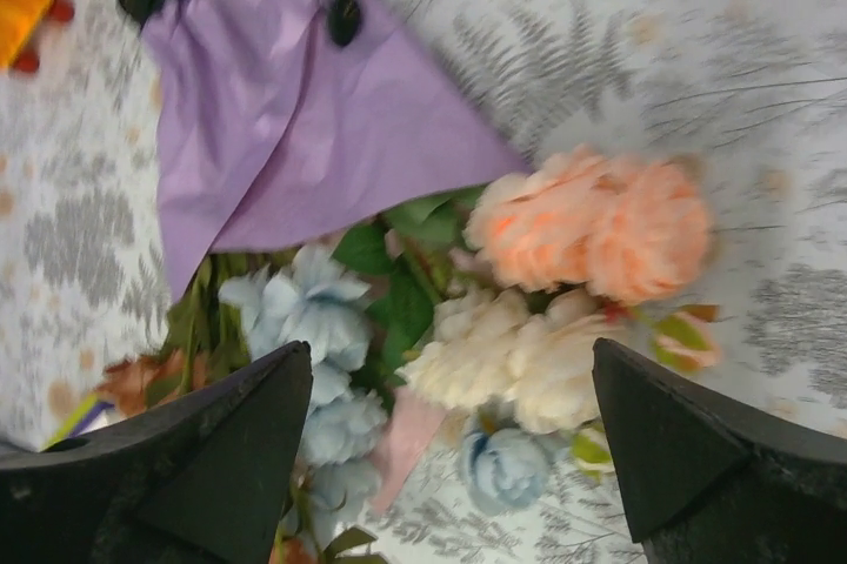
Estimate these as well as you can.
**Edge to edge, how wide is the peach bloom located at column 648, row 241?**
6.3 cm

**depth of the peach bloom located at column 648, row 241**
22.7 cm

